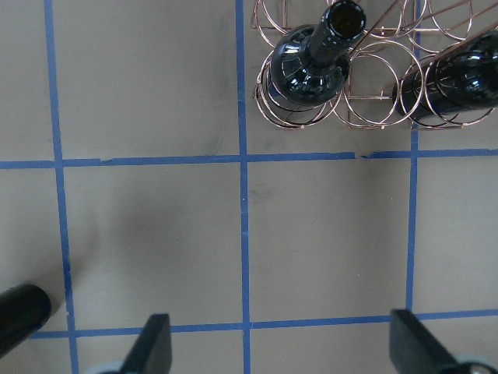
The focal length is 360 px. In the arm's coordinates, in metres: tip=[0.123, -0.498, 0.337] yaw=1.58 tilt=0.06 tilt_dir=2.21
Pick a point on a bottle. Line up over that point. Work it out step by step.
Bottle: pixel (310, 58)
Going straight down, the gripper lands at: (249, 215)
Offset right in the picture ≈ 0.043 m
Offset up in the picture ≈ 0.152 m
Picture right, in the arm's axes = (cos(yaw), sin(yaw)) = (cos(1.58), sin(1.58)) = (-0.009, 1.000)
Picture up, in the arm's axes = (-sin(yaw), cos(yaw)) = (-1.000, -0.009)
Move = offset right · picture right + offset up · picture up = 0.043 · (-0.009, 1.000) + 0.152 · (-1.000, -0.009) = (-0.152, 0.042) m
Target = tip + move = (0.123, -0.498) + (-0.152, 0.042) = (-0.029, -0.456) m
Distance to move = √((-0.152)² + 0.042²) = 0.158 m
Lined up to begin with (within 0.02 m)? 0.158 ≥ 0.02, so no
